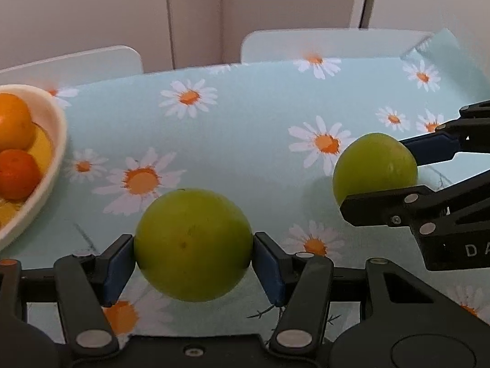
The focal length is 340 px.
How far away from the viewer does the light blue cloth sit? Approximately 0.283 m
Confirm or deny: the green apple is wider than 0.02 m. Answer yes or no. Yes
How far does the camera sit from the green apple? Approximately 0.123 m
